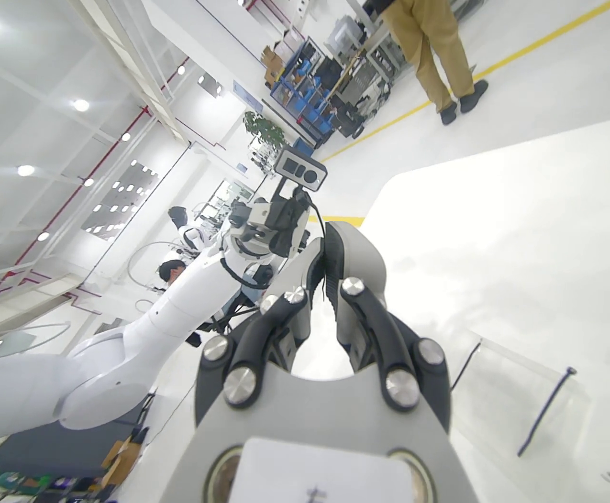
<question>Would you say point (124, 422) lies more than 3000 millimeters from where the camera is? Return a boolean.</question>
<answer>true</answer>
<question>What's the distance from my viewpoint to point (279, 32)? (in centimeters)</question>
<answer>502.4 centimeters.</answer>
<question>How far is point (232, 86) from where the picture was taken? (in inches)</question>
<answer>Maybe 188.3 inches.</answer>
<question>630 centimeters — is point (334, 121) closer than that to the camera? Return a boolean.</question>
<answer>true</answer>
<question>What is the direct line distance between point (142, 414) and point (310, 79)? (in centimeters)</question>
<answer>Roughly 729.2 centimeters in a straight line.</answer>
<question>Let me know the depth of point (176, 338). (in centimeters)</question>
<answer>I'd say 39.1 centimeters.</answer>
